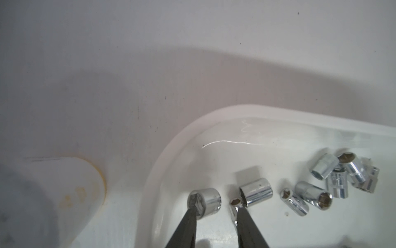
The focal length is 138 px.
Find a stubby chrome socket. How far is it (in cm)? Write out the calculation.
Position in the image: (204, 202)
Opposite edges: (187, 208), (220, 195)
Span in pixels = √((220 − 187)² + (208 − 195)²) = 35 px
True span ≈ 2.8 cm
Distance from the camera = focal length × true span ÷ span in pixels = 138 × 2.8 ÷ 35 = 11.0 cm
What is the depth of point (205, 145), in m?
0.13
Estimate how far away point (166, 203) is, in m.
0.12
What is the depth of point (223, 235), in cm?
13.2
